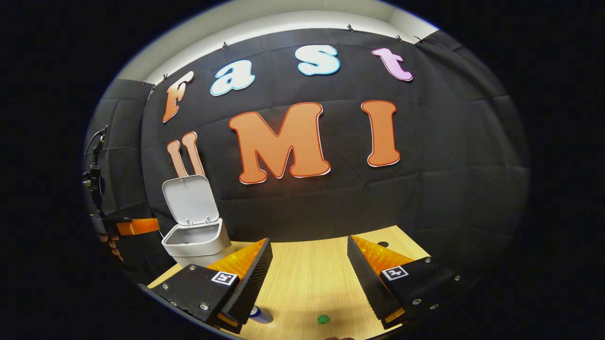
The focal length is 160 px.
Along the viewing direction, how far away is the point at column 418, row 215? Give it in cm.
About 60.8 cm.
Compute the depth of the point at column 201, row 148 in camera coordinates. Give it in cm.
55.5 cm from the camera.
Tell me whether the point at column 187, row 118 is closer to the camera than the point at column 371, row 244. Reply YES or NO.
NO.
